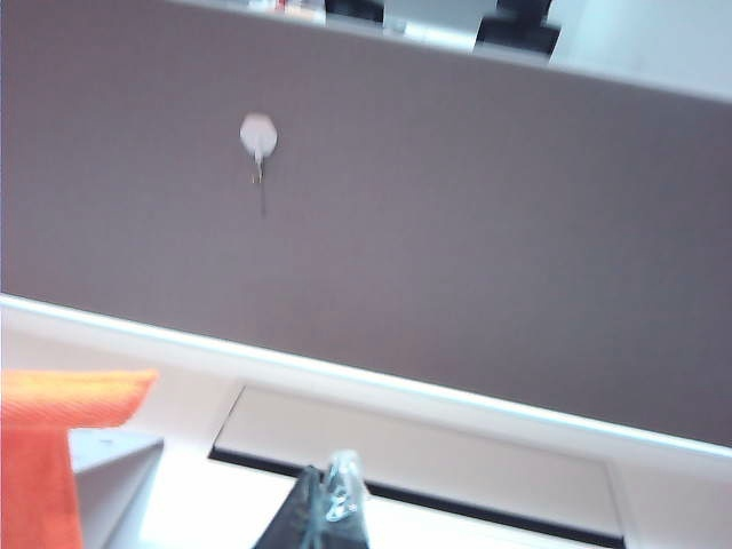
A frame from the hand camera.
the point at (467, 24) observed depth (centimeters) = 162
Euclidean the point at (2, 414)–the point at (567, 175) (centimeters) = 38
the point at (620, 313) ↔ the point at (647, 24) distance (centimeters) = 141
